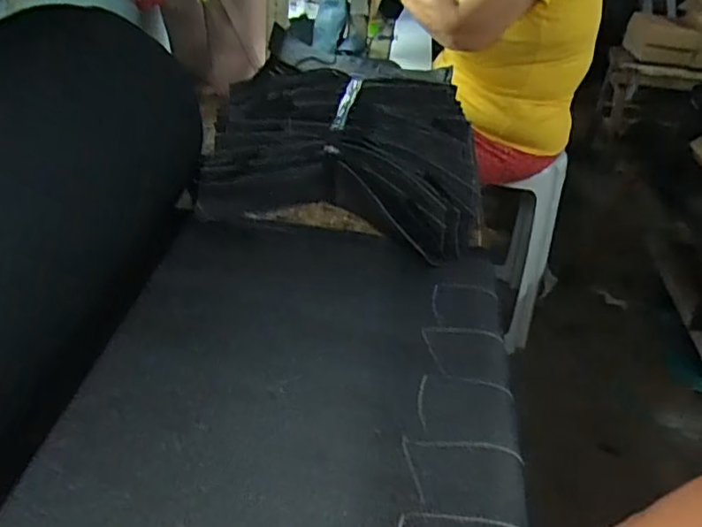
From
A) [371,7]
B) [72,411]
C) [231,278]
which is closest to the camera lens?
[72,411]

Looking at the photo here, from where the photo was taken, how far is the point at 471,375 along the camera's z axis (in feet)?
1.931

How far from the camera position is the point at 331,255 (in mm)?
730

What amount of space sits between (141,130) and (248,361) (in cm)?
32.6

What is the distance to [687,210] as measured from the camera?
1.462 metres

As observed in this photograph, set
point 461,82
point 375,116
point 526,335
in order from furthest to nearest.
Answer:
point 526,335 > point 461,82 > point 375,116

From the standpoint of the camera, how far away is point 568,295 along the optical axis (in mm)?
1862

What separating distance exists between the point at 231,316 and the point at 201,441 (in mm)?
156

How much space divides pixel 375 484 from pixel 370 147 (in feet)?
1.389

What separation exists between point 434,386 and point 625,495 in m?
1.080

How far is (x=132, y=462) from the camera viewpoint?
0.483m

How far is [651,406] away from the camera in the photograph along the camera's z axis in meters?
1.577

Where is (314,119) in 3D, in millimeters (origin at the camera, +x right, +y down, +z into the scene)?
(-48, -187, 770)

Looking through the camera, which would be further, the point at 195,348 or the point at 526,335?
the point at 526,335

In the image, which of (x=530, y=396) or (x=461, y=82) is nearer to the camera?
(x=461, y=82)

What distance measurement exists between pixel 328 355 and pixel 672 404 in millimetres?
1346

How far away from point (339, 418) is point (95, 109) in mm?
459

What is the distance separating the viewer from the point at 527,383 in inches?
62.42

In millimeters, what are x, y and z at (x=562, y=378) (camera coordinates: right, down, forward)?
(582, 315, 1627)

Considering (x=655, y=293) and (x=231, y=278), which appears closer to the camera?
(x=231, y=278)

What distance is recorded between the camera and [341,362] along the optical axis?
23.35 inches

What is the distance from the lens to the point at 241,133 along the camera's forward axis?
29.20 inches

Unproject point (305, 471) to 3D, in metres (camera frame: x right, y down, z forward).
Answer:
(-0.038, 0.172, 0.490)
